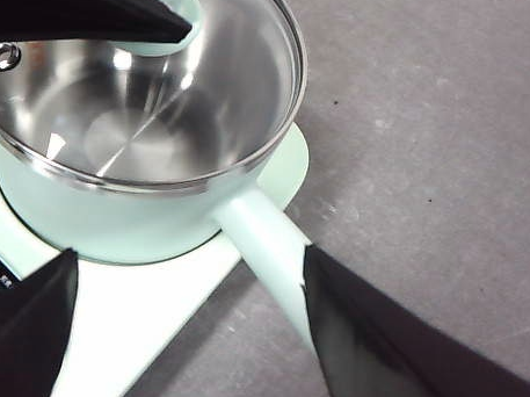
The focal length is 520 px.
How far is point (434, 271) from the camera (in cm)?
36.5
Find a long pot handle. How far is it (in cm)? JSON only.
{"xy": [267, 238], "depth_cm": 22.6}
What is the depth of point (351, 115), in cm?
43.0
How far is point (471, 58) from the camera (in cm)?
49.1
